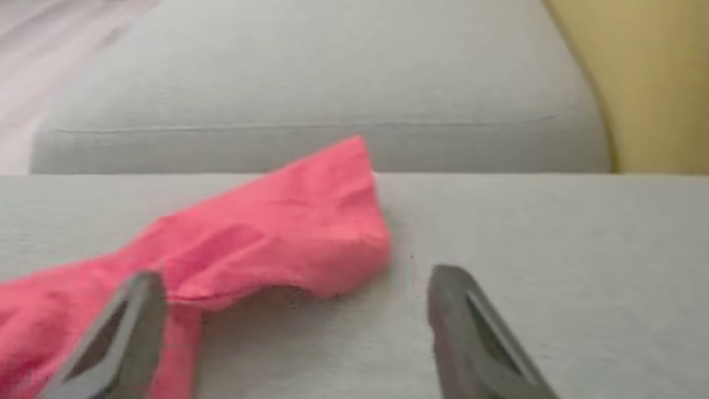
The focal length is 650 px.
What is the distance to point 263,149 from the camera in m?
0.585

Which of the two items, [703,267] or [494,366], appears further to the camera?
[703,267]

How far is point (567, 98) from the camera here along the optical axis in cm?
60.9

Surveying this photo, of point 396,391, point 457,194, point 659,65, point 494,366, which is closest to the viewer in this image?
point 494,366

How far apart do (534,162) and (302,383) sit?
1.267ft

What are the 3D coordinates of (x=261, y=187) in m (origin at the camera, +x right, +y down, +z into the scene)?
(-0.048, -0.006, 0.330)

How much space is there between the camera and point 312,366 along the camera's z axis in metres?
0.258

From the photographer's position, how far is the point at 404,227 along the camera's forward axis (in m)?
0.352

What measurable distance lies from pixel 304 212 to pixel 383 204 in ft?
0.261

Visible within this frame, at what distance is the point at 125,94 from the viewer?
0.630 metres

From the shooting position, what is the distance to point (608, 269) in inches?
12.29

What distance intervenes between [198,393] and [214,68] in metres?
0.458

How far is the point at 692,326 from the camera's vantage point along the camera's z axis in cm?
27.6

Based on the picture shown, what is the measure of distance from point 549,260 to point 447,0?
1.768 ft

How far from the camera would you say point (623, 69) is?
1.972 feet

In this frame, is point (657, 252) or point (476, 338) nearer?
point (476, 338)

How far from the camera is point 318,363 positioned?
260 mm

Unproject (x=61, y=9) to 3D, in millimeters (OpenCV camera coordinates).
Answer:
(-1104, -716, 2392)

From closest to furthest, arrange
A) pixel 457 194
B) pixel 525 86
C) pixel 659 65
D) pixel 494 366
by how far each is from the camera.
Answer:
pixel 494 366, pixel 457 194, pixel 659 65, pixel 525 86

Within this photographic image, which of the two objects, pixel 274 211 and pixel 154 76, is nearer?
pixel 274 211

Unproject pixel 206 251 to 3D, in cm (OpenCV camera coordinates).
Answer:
(-6.3, 2.2, 27.1)

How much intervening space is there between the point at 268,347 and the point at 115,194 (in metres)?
0.201

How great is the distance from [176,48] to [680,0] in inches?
18.48
